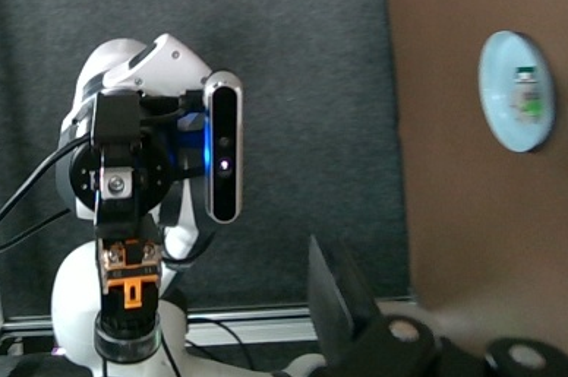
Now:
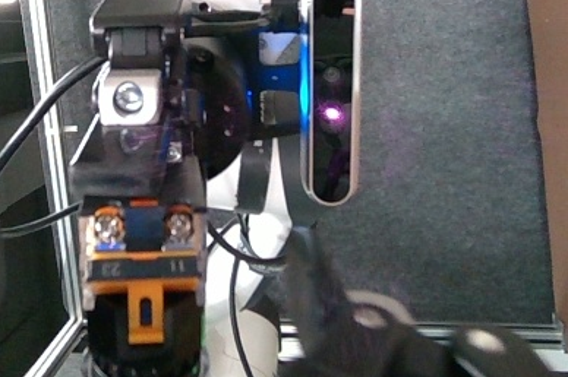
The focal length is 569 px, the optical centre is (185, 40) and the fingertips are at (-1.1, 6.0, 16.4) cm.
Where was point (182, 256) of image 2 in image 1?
[150, 265]
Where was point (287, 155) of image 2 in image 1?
[195, 186]
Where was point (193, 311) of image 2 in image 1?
[154, 290]
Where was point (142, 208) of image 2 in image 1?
[132, 244]
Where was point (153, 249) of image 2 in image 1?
[137, 263]
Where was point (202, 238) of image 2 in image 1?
[158, 256]
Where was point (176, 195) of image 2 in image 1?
[145, 235]
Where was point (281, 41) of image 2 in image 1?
[191, 116]
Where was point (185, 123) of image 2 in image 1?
[141, 189]
